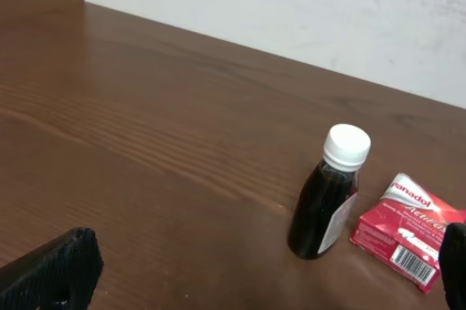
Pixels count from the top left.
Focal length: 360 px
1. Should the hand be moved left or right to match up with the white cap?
right
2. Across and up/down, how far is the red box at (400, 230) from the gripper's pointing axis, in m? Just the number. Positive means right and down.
(0.112, 0.135)
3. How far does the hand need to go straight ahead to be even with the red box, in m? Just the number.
0.147
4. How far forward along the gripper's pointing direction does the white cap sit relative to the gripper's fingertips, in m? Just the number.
0.135
